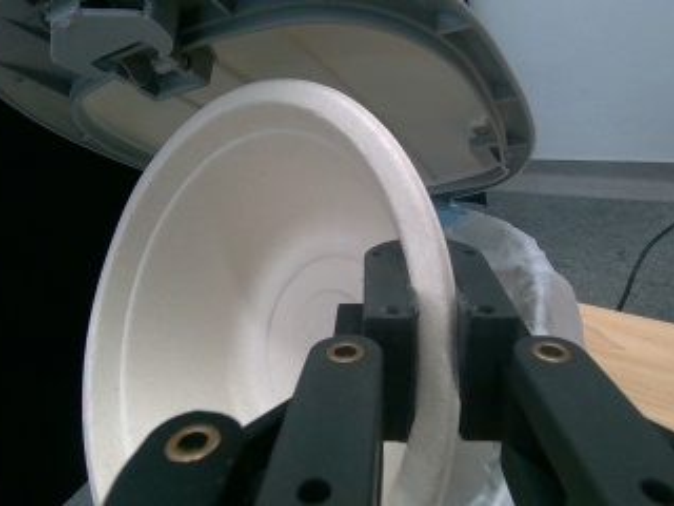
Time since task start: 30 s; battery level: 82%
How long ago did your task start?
My task started 30 seconds ago.
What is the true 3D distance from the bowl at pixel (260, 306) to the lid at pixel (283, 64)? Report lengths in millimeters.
103
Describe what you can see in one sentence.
My dark gripper is holding a white bowl by its rim in front of a bin with a raised grey lid and a translucent plastic liner.
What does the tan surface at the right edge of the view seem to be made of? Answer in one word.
Wood
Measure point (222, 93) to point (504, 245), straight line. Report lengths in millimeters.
146
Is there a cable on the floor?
Yes, a dark cable.
